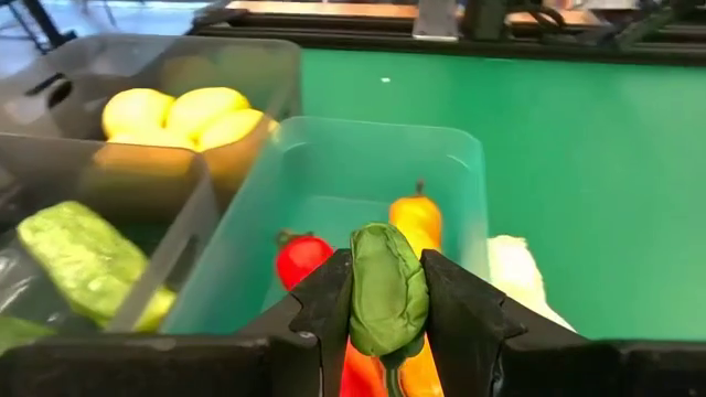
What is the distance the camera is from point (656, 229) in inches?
9.57

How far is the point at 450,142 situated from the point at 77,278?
22.3 centimetres

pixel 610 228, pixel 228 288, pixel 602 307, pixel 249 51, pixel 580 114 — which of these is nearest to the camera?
pixel 228 288

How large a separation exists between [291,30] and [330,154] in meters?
0.300

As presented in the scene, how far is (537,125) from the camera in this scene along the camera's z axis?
1.080ft

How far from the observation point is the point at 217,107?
0.921 feet

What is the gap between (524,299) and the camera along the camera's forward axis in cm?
18.5

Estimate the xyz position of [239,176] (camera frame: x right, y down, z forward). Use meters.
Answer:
(-0.066, -0.015, 0.204)

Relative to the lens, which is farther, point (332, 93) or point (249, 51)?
point (332, 93)

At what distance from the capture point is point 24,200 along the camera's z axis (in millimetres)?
248

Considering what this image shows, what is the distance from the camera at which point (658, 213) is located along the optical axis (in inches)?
9.95

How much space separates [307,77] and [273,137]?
21.5 cm

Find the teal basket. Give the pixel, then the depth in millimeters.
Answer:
(458, 165), 229 millimeters

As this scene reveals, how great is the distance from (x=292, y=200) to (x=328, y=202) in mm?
32

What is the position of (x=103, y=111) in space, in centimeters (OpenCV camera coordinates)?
(-22.2, -7.9, 30.9)

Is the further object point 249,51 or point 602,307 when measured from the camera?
point 249,51

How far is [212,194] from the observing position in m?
0.178

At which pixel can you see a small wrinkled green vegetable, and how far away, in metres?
(386, 289), 0.096 metres

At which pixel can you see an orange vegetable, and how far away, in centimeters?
(418,222), 21.2 centimeters

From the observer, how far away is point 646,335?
19.4 cm
